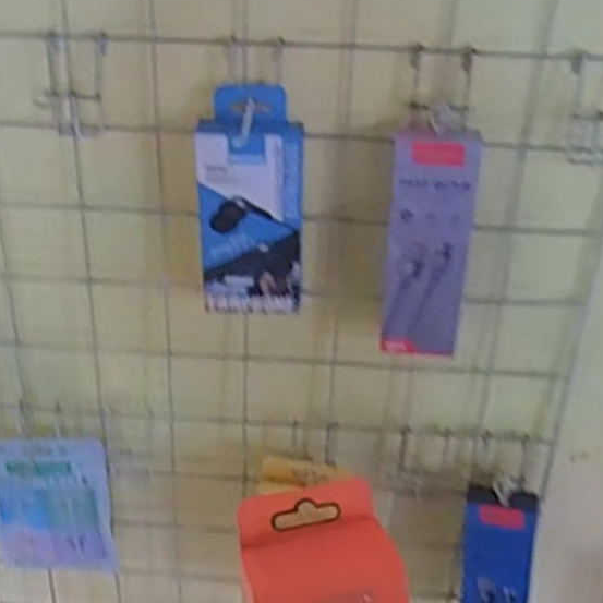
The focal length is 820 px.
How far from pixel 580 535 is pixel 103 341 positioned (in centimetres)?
41.2

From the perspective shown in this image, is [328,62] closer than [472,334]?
Yes

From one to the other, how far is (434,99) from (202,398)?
11.09 inches

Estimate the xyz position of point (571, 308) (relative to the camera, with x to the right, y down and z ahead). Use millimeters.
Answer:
(183, 4, 573)

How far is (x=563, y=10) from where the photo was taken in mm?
472

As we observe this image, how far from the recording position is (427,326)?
0.542 metres

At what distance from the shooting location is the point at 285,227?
0.518 m

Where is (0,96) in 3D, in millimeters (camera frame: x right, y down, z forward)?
(-194, -132, 514)

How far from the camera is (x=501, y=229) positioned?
1.792ft

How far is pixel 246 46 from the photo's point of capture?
490mm

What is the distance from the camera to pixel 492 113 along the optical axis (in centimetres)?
50.1

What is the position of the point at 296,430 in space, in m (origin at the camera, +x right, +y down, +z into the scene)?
(-0.005, 0.097, 0.632)

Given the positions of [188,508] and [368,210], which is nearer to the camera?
[368,210]

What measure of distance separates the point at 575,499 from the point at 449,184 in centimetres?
31.1

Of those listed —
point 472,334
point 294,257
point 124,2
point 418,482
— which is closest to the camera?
point 124,2

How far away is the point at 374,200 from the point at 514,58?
120 millimetres

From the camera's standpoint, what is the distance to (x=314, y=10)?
0.478 meters

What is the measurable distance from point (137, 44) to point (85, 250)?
0.155 meters

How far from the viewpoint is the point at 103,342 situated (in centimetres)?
62.4

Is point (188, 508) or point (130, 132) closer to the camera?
point (130, 132)

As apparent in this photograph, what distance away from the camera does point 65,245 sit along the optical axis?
0.573m

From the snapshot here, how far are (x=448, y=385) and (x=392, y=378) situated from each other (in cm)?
4.3

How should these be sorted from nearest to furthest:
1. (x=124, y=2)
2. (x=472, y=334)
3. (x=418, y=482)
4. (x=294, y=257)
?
(x=124, y=2), (x=294, y=257), (x=472, y=334), (x=418, y=482)
